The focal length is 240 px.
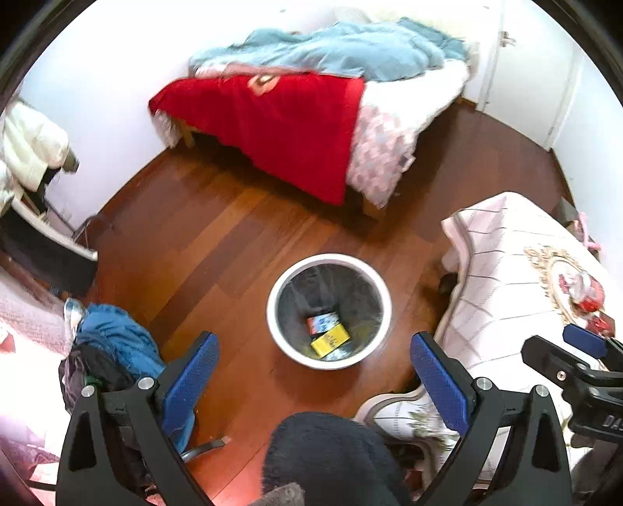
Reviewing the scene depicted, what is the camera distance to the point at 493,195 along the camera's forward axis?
0.982 metres

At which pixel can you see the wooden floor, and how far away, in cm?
[218, 241], 91.7 cm

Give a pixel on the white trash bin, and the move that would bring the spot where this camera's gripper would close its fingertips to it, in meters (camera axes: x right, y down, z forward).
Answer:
(280, 343), offset (-0.063, 0.116, 0.305)

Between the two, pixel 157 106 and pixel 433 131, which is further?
pixel 433 131

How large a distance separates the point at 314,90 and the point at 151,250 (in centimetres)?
95.4

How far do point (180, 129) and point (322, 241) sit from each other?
1322 mm

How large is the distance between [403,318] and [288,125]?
2.469 feet

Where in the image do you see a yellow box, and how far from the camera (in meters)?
(330, 339), 0.660 meters

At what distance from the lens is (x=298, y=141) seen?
74.9cm

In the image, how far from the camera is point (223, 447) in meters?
0.530

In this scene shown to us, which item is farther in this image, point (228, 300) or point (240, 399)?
point (228, 300)

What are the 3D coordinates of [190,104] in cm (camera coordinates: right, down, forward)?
(-64.6, -83.0, 91.5)

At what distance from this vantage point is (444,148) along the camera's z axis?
1.187 metres

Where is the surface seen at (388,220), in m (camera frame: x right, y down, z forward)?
(0.299, -0.177, 0.918)

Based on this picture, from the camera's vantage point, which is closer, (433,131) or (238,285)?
(238,285)

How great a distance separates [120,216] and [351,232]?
1343 millimetres

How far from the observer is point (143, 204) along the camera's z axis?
3.634ft

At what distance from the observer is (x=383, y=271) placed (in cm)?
80.4

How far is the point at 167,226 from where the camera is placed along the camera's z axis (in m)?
0.990

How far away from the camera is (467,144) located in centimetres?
123.3
